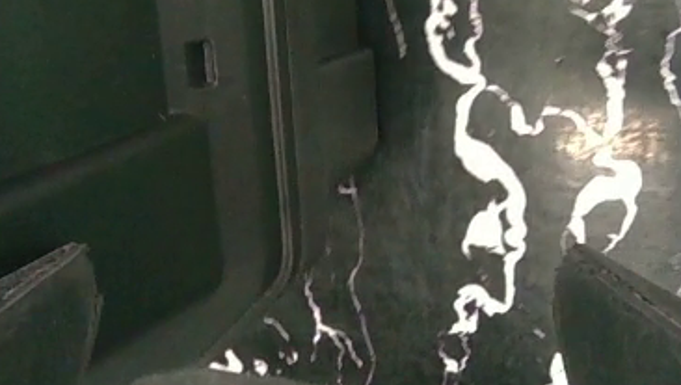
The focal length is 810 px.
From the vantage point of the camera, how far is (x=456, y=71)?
0.948 feet

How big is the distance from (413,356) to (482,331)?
3.2 cm

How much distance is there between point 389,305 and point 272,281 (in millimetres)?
130

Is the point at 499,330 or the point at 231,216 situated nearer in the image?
the point at 231,216

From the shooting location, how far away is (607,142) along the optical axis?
0.276 metres

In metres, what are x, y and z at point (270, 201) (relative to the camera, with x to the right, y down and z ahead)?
(-0.017, 0.002, 0.200)

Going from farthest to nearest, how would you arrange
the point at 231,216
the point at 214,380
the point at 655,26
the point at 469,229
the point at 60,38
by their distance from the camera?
the point at 214,380, the point at 469,229, the point at 655,26, the point at 231,216, the point at 60,38

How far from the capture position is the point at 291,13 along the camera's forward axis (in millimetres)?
195

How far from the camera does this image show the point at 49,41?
147 millimetres

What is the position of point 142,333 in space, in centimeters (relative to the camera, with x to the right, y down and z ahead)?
(-4.2, 3.0, 17.3)

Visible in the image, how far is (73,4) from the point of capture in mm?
151

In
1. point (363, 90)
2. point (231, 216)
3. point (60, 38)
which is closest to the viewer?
point (60, 38)

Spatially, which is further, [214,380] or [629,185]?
[214,380]

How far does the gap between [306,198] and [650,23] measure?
0.429ft

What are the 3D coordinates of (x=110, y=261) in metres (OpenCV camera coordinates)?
(-0.046, 0.014, 0.160)

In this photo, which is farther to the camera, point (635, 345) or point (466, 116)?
point (466, 116)

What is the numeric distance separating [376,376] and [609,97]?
0.151m

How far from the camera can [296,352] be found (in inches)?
14.02

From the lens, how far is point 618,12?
0.261 meters

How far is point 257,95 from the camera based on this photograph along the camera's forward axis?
0.191 meters

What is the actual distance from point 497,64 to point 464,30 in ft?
0.055

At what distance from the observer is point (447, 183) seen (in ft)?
0.998

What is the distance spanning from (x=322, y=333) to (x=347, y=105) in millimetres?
125
